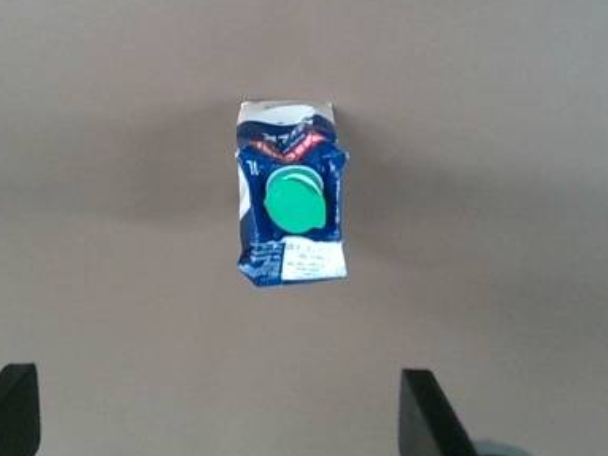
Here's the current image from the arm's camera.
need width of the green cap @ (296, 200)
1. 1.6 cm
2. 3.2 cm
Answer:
2
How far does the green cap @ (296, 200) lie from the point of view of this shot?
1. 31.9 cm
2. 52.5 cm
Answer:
1
